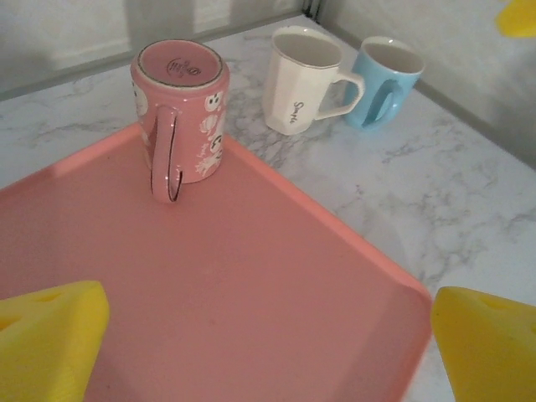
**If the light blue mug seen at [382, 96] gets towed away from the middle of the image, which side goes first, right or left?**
right

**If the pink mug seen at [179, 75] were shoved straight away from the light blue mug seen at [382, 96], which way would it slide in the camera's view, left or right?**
left

